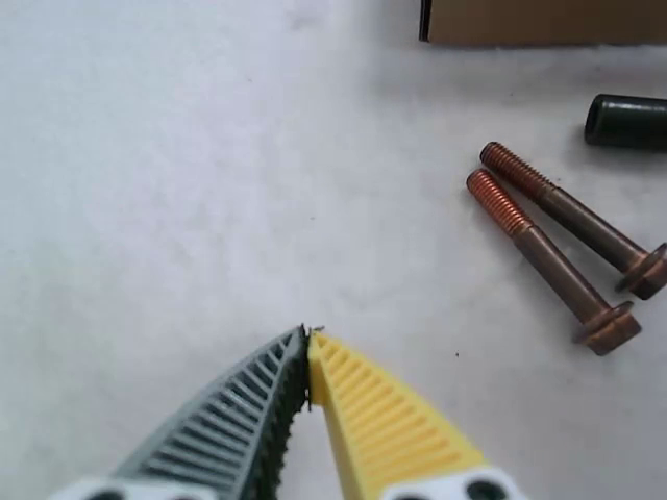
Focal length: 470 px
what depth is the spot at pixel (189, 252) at 18.2cm
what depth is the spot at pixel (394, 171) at 18.2cm
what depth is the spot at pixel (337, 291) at 16.8cm
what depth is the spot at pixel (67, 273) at 18.7cm
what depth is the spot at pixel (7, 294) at 18.8cm
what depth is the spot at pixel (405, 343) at 15.9cm
